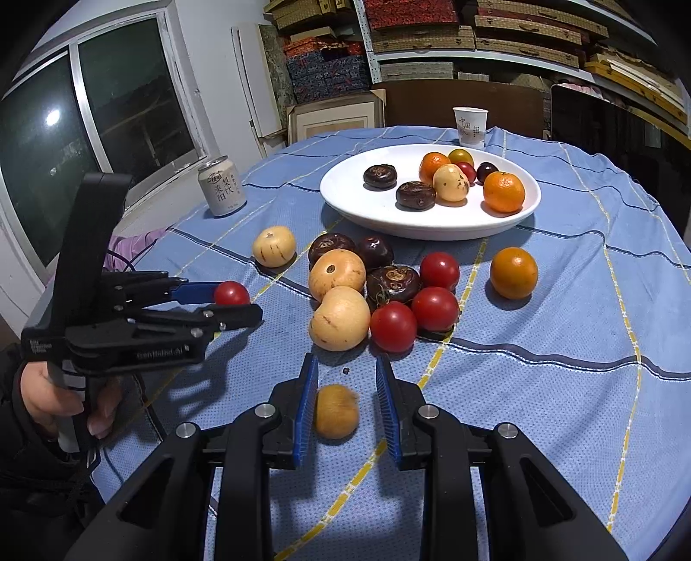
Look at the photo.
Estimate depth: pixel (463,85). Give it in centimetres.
I'd say 89.2 cm.
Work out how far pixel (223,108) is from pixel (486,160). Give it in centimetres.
~144.0 cm
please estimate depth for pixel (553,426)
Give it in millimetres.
Somewhere near 100 mm.
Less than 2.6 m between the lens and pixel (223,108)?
yes
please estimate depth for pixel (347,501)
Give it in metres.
0.100 m.
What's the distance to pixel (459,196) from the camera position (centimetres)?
Roughly 24.8 cm.
